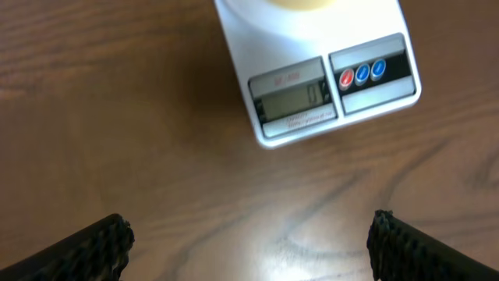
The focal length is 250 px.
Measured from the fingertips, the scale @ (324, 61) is 6.7 inches away.
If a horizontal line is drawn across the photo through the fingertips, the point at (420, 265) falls below it.
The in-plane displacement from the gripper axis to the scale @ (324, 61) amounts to 2.5 inches to the right and 1.5 inches up.
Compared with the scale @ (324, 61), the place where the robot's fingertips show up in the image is lower.
